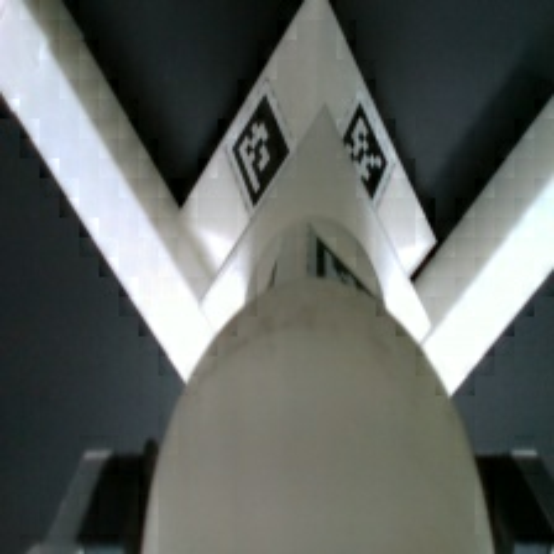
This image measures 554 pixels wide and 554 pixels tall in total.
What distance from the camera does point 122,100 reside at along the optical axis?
0.18 metres

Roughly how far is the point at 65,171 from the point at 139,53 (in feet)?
0.15

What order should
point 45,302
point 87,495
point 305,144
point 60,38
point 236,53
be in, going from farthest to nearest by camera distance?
1. point 45,302
2. point 236,53
3. point 60,38
4. point 305,144
5. point 87,495

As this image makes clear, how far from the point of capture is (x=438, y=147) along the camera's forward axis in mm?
184

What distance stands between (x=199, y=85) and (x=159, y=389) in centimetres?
9.2

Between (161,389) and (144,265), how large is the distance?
60 millimetres

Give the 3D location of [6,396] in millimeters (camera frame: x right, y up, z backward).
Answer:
(-145, -37, -206)

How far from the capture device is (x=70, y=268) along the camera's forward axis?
0.19 meters

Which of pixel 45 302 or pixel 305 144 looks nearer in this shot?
pixel 305 144

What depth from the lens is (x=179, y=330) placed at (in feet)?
0.54

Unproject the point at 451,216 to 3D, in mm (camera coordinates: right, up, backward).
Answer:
(83, 15, -191)

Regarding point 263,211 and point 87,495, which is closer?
point 87,495

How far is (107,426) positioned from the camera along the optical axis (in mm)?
210

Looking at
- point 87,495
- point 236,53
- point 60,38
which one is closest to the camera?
point 87,495

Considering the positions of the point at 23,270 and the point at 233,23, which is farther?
the point at 23,270

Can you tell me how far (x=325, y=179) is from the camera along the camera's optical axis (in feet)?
0.42

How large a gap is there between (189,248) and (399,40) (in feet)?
0.35

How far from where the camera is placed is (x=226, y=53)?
174 millimetres

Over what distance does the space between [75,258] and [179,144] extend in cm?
6.2

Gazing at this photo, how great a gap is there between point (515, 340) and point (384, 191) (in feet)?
0.29

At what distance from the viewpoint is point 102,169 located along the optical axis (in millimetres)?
151

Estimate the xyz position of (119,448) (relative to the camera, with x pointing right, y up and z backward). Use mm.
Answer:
(-88, -54, -213)

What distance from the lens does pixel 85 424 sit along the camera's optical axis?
21.0 cm
